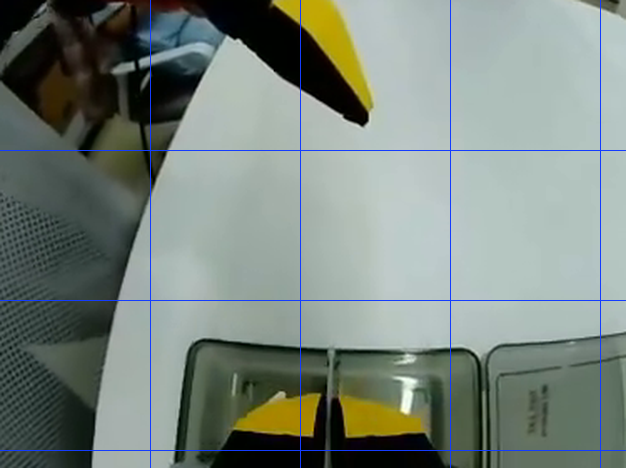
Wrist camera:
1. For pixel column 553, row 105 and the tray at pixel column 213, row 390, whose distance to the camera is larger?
It's pixel column 553, row 105.
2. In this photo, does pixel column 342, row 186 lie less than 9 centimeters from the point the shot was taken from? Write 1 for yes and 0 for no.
0
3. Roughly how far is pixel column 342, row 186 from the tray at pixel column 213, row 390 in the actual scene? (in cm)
14.4 centimeters
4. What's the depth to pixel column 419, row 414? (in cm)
It's 14.5 centimeters away.
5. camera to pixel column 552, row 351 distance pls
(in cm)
I'd say 12.5 centimeters.
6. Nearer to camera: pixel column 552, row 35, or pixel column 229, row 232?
Pretty sure it's pixel column 229, row 232.
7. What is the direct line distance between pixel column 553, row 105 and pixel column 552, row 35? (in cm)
Around 18.7 centimeters, point to point.
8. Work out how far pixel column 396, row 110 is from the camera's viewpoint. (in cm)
Around 25.8 centimeters.
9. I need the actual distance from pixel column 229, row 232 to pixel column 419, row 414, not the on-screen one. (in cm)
Just about 14.9 centimeters.
